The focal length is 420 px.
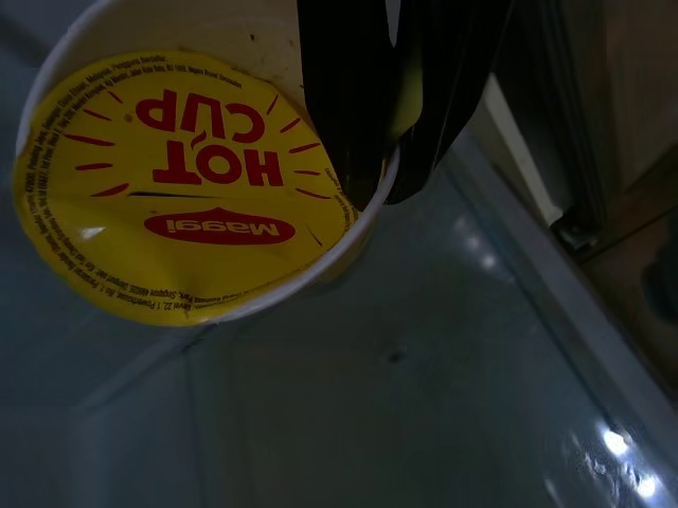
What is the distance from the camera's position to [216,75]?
0.12 m

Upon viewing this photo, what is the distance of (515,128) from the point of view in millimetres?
349

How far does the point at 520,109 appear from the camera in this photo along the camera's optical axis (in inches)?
12.67

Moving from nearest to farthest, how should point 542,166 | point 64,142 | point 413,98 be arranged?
point 413,98, point 64,142, point 542,166

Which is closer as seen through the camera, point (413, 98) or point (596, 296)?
point (413, 98)

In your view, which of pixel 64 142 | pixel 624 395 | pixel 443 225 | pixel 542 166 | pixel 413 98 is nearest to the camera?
pixel 413 98

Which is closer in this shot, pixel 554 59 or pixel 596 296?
pixel 596 296

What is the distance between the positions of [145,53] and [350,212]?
7.1 cm

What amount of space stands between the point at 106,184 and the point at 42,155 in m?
0.01

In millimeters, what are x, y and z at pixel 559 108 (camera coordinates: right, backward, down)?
(166, -316, -116)

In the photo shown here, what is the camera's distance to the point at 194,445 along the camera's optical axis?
0.31 metres

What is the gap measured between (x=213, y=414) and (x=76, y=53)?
26.7 centimetres

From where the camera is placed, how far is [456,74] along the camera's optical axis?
0.07 meters

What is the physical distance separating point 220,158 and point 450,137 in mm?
70

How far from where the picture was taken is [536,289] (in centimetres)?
21.0

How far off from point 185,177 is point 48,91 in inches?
1.44

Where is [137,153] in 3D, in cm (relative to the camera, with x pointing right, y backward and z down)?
(-5.3, -10.8, -2.8)

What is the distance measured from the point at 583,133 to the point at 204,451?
0.39 metres

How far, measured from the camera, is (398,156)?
8.0 cm

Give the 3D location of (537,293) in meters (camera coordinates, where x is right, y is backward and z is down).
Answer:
(0.099, -0.210, 0.016)

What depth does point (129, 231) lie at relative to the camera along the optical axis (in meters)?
0.10

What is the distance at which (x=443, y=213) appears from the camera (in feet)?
0.83

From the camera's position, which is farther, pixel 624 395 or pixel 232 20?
pixel 624 395
